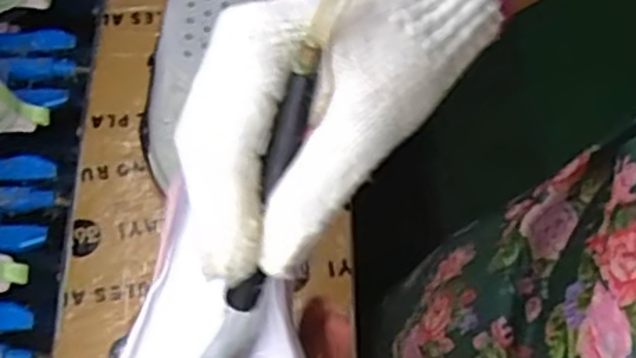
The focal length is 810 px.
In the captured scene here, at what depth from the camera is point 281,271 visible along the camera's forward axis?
0.30 meters

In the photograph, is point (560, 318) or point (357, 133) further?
point (560, 318)

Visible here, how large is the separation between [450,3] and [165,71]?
42.0 cm

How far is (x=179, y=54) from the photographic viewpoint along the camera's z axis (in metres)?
0.70

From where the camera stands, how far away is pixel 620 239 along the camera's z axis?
40.0cm

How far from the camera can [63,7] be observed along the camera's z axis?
31.35 inches

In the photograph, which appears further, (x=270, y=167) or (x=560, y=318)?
(x=560, y=318)

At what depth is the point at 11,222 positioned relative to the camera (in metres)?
0.70

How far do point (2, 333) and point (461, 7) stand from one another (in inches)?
20.38

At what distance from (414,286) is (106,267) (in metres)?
0.25

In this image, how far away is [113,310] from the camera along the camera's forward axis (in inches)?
25.16

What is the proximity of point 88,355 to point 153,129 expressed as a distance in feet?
0.62

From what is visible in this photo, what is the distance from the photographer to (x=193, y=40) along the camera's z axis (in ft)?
2.34

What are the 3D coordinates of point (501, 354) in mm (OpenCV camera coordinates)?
(100, 97, 481)

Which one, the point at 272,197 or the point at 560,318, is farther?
the point at 560,318

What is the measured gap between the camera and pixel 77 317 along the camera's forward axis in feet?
2.07

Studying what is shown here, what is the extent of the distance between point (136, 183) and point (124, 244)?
0.06 meters

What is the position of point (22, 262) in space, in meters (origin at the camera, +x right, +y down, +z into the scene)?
(-0.254, 0.072, 0.671)

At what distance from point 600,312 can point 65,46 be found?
57.0 centimetres

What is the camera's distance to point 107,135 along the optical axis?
2.283 ft

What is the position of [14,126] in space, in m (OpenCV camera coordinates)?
(-0.281, -0.048, 0.714)
